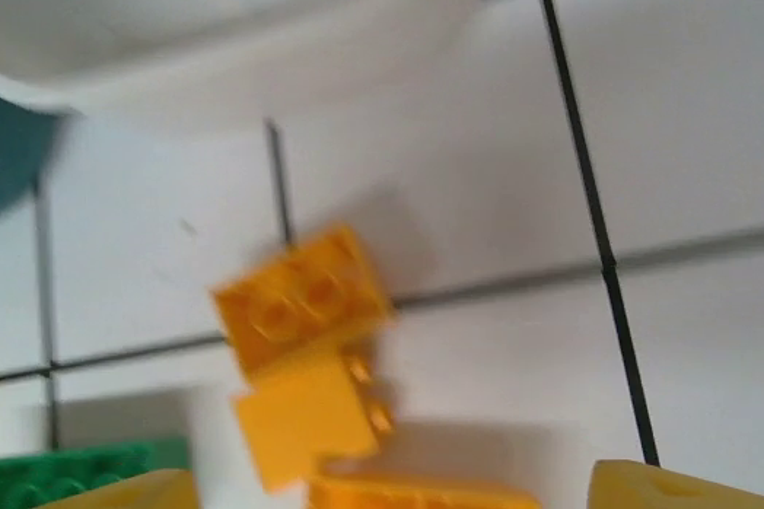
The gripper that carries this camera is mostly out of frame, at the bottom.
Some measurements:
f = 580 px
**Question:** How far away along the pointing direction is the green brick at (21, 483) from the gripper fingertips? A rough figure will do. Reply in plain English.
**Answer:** Around 3 inches to go.

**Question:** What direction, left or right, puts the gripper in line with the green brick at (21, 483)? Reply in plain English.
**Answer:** Should be left.

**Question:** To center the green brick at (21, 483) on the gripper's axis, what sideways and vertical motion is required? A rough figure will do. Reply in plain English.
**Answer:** You'd move 5 inches left and 3 inches down.

